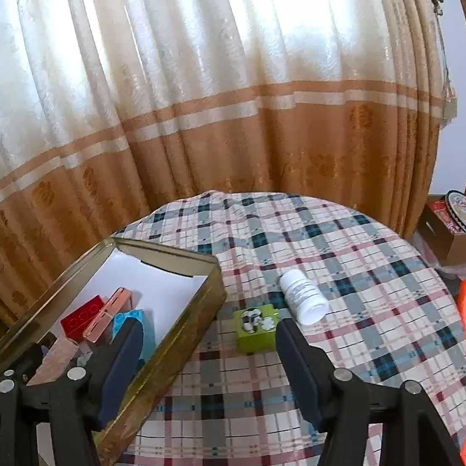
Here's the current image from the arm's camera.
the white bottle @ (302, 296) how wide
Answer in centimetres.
about 3.5 cm

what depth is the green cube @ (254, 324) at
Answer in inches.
about 9.0 in

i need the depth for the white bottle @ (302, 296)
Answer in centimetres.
about 23.4 cm

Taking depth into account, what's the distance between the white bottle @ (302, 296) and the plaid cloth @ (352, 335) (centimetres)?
about 6.9 cm

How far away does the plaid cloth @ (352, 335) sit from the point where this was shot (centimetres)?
about 21.9 cm

